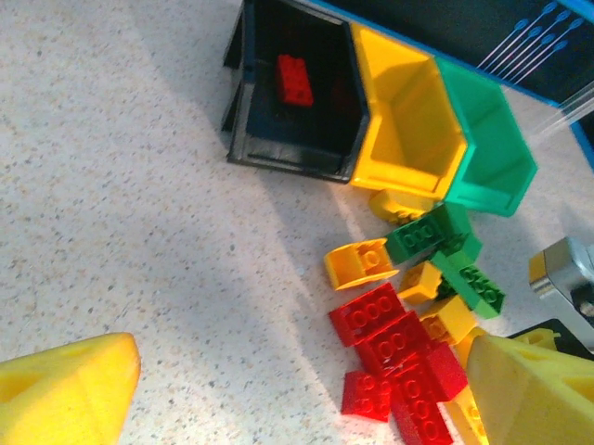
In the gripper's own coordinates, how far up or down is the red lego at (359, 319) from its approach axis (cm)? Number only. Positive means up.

-13.7

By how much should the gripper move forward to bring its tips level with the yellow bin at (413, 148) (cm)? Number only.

36.6

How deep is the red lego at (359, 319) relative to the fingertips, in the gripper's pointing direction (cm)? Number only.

16.6

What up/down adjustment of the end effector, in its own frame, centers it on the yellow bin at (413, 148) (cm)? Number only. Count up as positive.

-4.7

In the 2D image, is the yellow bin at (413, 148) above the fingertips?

yep

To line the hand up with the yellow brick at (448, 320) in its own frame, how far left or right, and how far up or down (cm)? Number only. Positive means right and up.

(+13.3, -15.4)

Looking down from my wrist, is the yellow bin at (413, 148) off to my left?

nope

